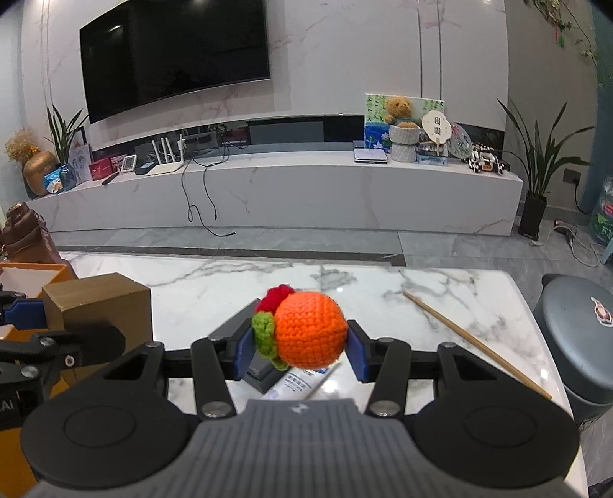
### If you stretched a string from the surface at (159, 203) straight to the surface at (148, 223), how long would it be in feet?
roughly 0.5 ft

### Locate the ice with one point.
ice not visible

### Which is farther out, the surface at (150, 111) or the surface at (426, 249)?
the surface at (150, 111)

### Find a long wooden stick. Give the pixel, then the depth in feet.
(475, 344), 0.8 ft

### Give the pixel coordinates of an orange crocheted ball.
(308, 331)

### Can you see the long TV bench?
yep

